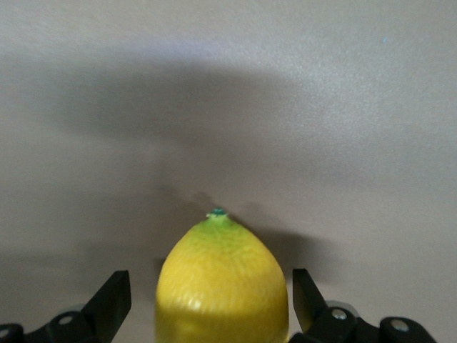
Q: you're the gripper. is the lemon seen at (221, 293) less than 90 millimeters from your fingertips? Reply YES or NO.
A: YES
